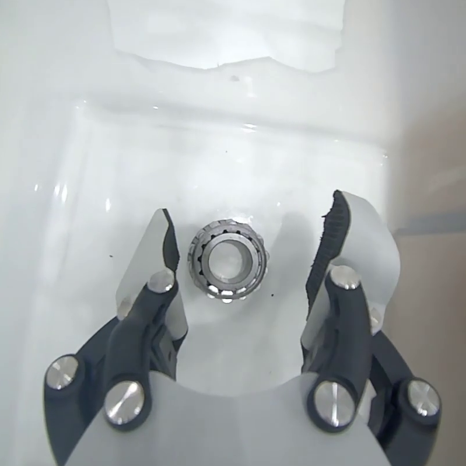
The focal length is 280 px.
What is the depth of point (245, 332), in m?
0.134
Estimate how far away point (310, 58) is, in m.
0.152
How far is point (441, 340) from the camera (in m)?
0.103
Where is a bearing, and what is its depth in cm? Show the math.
Pixel: (228, 261)
Endpoints: (204, 291), (251, 227)
Size in pixels = sqrt((251 - 204)^2 + (291 - 227)^2) = 79 px
Physical size ≈ 3.6 cm
Distance from the camera = focal length * physical size / size in pixels = 280 * 3.6 / 79 = 12.8 cm
